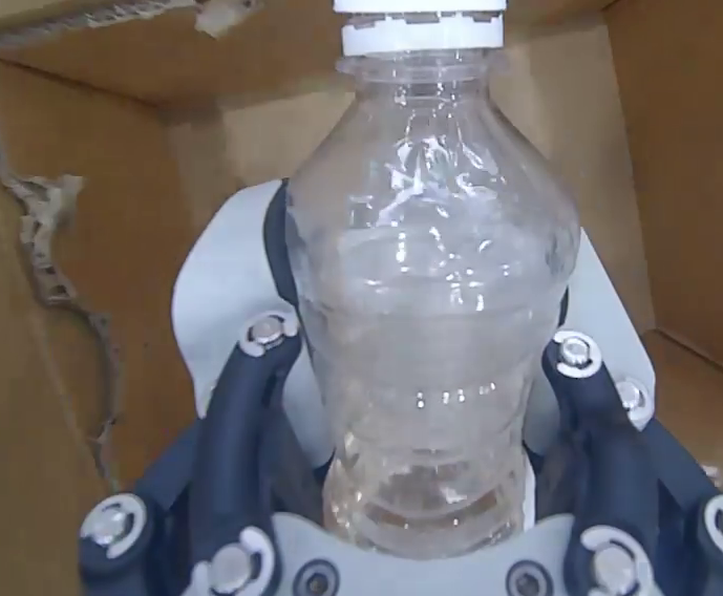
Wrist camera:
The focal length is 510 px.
nearer item, the box @ 698,179 vs the surface at 344,275 ... The surface at 344,275
depth reading for the surface at 720,577 ... 0.063 m
distance camera to the surface at 166,339 ... 0.261 m
